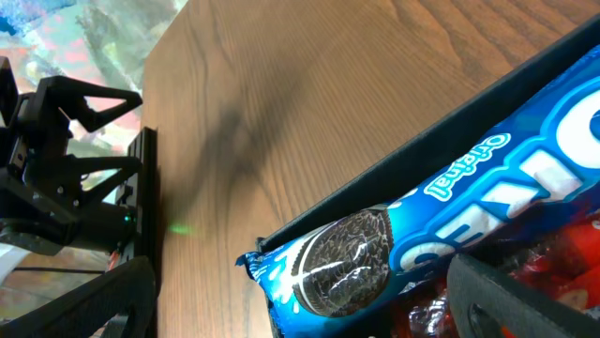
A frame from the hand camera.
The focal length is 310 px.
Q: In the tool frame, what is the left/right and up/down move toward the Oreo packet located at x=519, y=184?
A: right: 6.5 cm, up: 3.0 cm
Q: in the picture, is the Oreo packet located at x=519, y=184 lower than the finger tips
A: no
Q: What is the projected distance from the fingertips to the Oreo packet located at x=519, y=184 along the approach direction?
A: about 0.7 cm
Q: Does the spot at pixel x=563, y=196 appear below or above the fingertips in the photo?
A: above
